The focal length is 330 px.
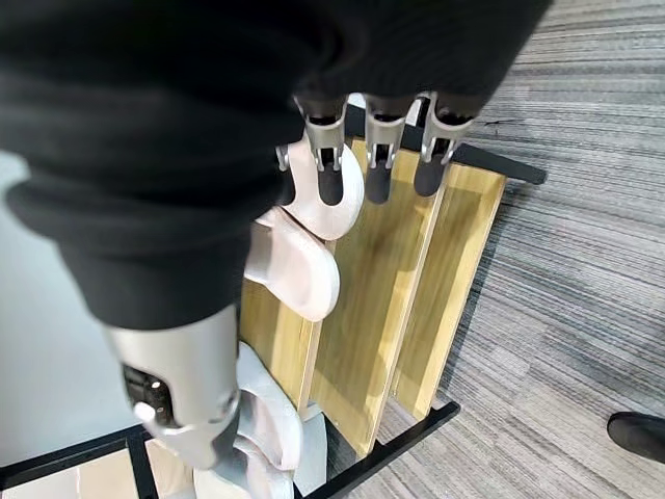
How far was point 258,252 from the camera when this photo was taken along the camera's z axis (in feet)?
1.29

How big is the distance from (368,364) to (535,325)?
31.8 cm

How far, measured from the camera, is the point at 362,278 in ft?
1.75

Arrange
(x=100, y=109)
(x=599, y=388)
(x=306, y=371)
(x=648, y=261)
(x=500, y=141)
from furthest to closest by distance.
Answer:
1. (x=500, y=141)
2. (x=599, y=388)
3. (x=648, y=261)
4. (x=306, y=371)
5. (x=100, y=109)

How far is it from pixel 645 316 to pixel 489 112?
1.404ft

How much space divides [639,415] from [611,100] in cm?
48.0

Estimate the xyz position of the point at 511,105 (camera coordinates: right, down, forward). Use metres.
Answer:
(0.351, -0.293, 0.593)

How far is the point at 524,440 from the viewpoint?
2.022 feet

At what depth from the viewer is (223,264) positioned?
5.5 cm

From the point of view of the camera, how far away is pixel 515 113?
590 millimetres

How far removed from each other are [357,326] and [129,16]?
0.54 metres

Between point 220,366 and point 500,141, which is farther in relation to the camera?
point 500,141

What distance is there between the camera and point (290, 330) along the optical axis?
410 mm

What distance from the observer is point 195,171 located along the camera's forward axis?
0.05 metres

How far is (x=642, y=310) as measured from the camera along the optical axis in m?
0.48

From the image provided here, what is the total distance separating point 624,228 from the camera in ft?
1.60

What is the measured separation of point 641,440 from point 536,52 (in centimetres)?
63.4

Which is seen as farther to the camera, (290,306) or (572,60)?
(572,60)

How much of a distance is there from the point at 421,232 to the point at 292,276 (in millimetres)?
208

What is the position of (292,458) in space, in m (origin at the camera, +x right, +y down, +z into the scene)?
(-0.032, 0.226, 0.379)

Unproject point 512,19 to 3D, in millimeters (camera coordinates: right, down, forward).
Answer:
(32, -41, 53)

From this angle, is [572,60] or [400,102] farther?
[572,60]

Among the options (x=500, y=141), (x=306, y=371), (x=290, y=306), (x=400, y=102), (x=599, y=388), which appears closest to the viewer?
(x=400, y=102)
